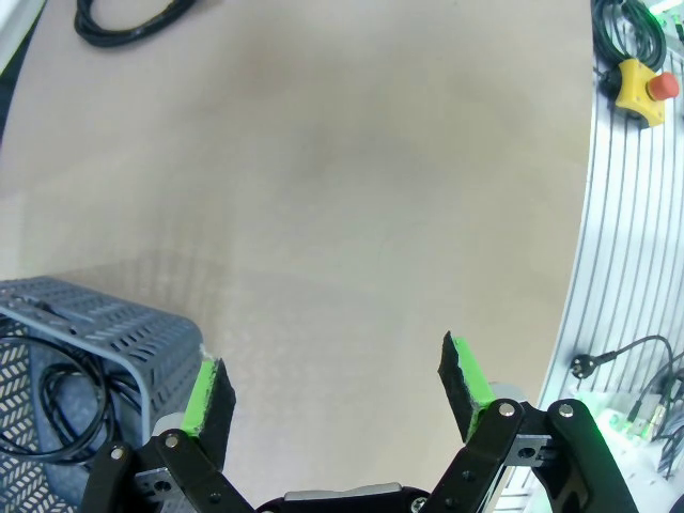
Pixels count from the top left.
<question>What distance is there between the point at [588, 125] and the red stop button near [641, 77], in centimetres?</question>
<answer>Just about 23.5 centimetres.</answer>
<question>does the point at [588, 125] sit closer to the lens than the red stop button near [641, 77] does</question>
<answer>yes</answer>
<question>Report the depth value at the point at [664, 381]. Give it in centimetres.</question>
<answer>Somewhere near 46.4 centimetres.</answer>
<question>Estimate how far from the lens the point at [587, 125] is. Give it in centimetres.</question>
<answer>The camera is 29.9 centimetres from the point at [587, 125].</answer>
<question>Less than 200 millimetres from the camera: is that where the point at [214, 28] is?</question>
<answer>no</answer>
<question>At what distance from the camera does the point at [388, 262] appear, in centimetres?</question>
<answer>The point at [388, 262] sits about 30.9 centimetres away.</answer>
